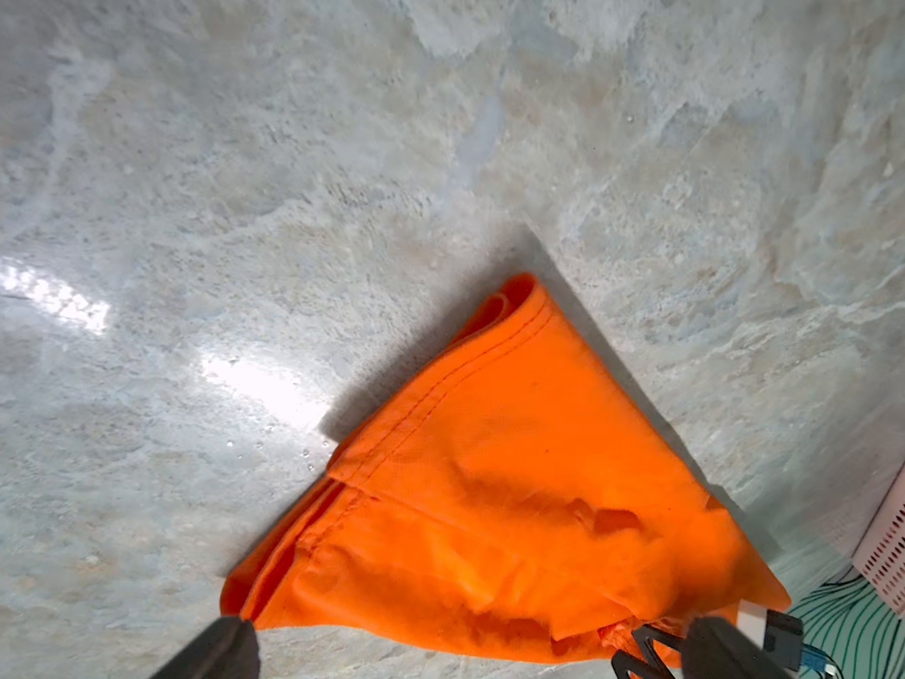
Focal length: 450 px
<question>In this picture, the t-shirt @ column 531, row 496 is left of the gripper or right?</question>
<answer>Right</answer>
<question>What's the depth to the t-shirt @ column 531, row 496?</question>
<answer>25.3 centimeters</answer>
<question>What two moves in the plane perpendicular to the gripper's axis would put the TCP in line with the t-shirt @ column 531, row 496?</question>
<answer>Right 3.4 centimeters; down 7.9 centimeters</answer>
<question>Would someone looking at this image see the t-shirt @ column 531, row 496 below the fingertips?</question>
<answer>No</answer>
